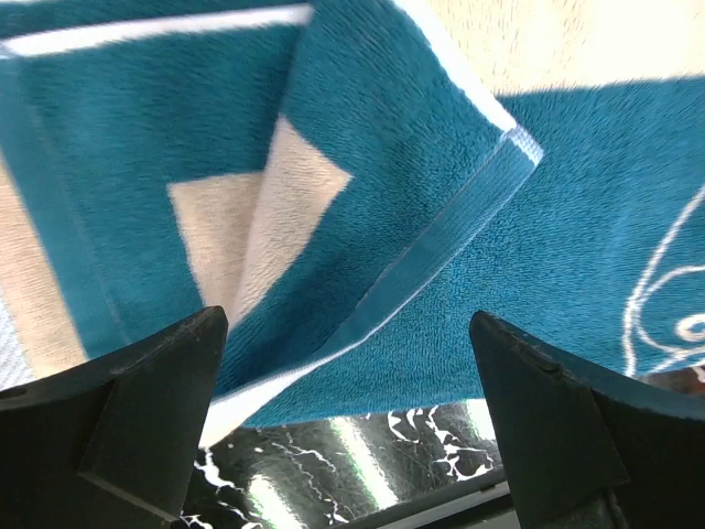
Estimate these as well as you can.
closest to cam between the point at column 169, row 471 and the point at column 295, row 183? The point at column 169, row 471.
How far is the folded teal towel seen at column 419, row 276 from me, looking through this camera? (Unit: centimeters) 17.4 centimeters.
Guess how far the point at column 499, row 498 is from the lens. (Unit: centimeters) 27.8 centimeters.
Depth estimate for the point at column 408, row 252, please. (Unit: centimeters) 17.3 centimeters.
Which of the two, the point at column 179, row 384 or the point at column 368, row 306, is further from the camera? The point at column 368, row 306.
